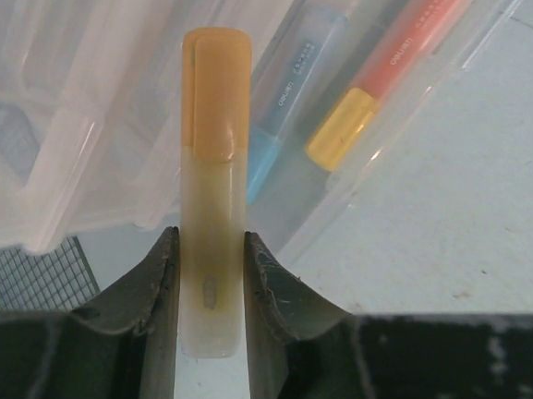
Look at the blue marker at (292, 72). Is the pale yellow marker at (215, 47) farther from the camera than that, or closer?
closer
Hey, is the blue marker at (292, 72) off to the left of your fingertips? Answer yes or no.
no
